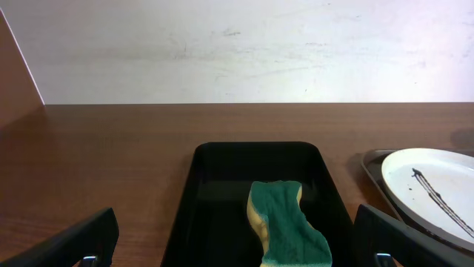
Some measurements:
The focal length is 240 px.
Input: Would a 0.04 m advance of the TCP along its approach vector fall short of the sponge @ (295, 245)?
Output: yes
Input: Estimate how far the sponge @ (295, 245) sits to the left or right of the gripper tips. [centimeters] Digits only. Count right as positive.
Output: +5.6
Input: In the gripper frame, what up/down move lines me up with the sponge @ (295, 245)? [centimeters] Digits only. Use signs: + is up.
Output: -12.7
